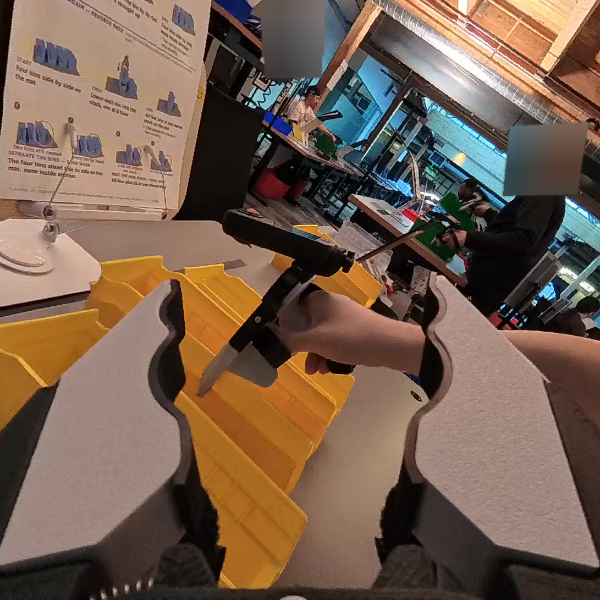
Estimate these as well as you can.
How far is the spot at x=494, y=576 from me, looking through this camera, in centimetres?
about 6.0 centimetres

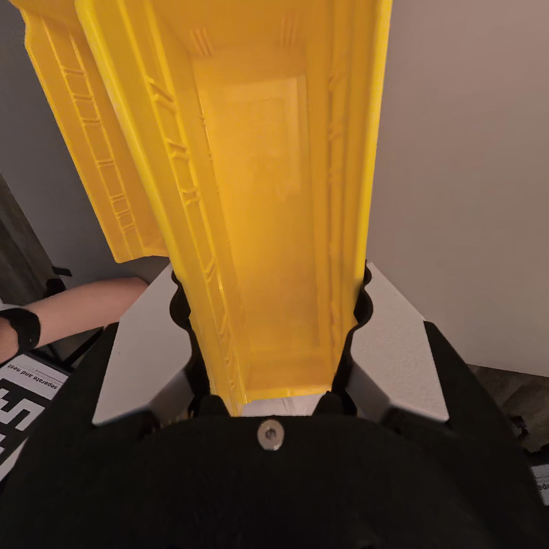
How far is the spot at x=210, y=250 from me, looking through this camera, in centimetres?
about 15.3 centimetres

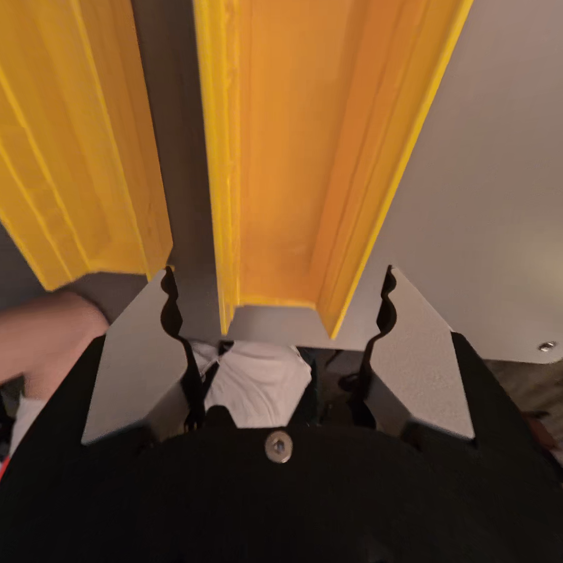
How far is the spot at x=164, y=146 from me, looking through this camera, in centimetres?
about 25.2 centimetres

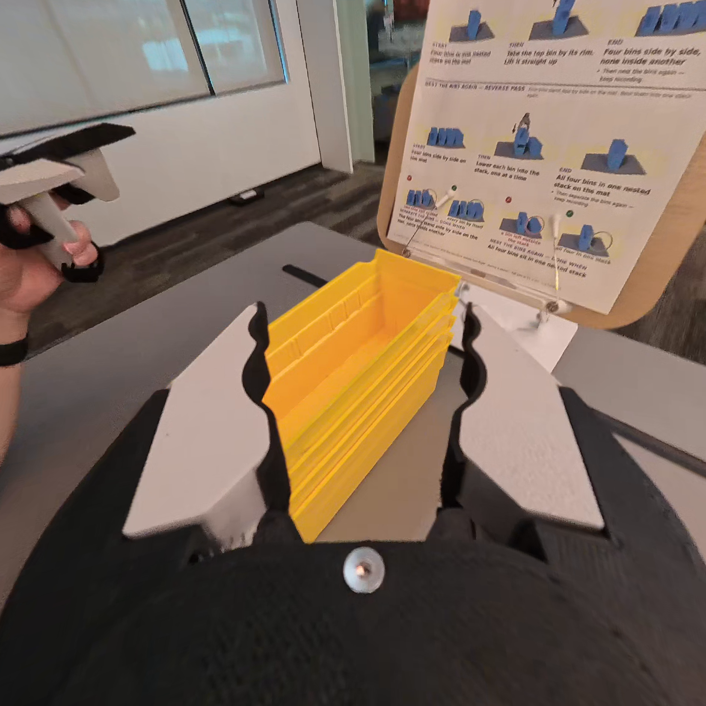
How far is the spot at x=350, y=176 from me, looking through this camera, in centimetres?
about 320.1 centimetres

